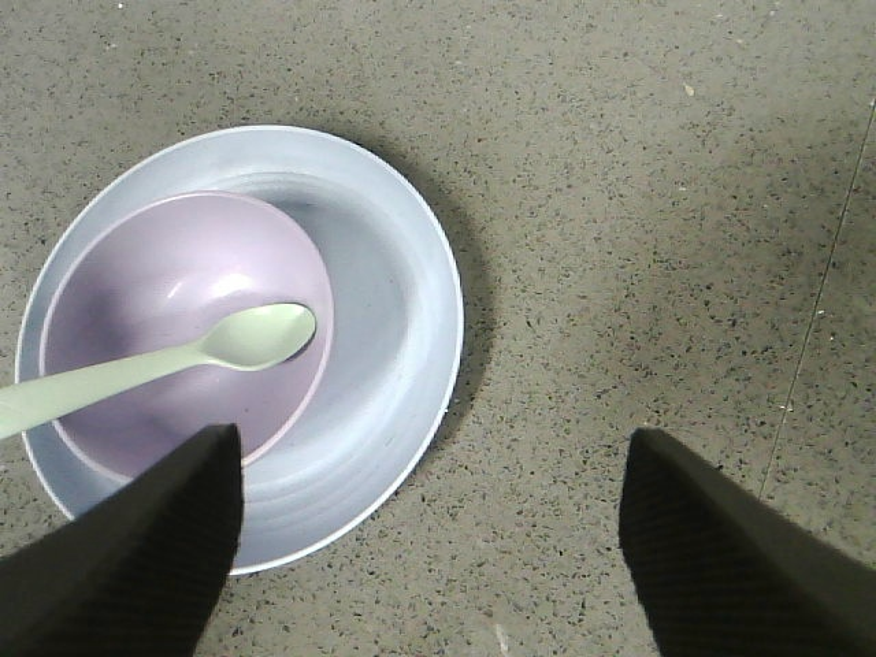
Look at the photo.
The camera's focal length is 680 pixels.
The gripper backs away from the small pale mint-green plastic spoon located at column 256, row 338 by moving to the right.
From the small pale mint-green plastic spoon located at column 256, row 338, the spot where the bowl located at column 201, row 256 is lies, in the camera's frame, 3.2 centimetres left, 4.1 centimetres up and 1.7 centimetres forward.
